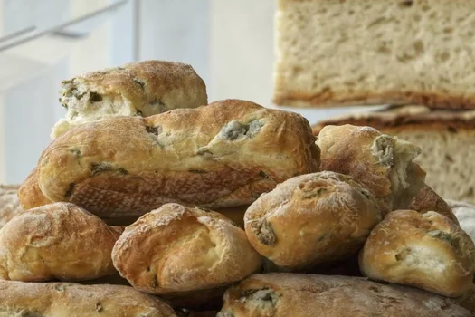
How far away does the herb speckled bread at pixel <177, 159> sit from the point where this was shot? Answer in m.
0.86 m.
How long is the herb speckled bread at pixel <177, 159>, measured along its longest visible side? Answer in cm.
19 cm.
